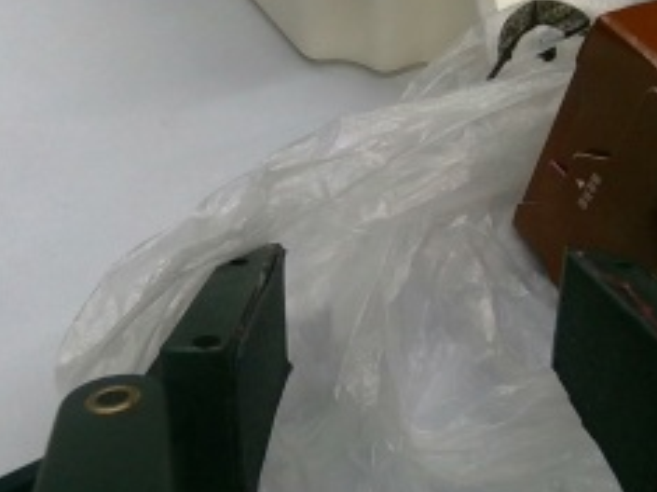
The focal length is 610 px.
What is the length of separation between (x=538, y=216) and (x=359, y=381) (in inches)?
1.80

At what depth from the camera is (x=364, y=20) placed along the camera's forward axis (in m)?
0.15

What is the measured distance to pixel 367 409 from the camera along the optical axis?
0.10 metres

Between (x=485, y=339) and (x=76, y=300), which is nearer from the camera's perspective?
(x=485, y=339)

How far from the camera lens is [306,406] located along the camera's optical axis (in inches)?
3.93

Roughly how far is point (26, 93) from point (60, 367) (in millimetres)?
92

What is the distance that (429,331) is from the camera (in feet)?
0.35

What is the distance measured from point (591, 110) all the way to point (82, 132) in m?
0.12

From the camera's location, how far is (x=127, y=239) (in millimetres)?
138

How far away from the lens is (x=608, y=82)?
0.09 m

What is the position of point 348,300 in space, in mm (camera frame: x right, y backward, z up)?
(4, -111, -10)

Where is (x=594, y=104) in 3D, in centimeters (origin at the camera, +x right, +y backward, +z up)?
(4.1, -9.1, 2.2)

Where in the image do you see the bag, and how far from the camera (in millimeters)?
(401, 233), 119 millimeters

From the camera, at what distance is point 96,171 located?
0.15m

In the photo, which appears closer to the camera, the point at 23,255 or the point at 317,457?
the point at 317,457

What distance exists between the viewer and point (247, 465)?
0.07 m

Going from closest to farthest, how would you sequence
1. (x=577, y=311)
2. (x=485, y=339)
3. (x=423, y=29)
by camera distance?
(x=577, y=311)
(x=485, y=339)
(x=423, y=29)
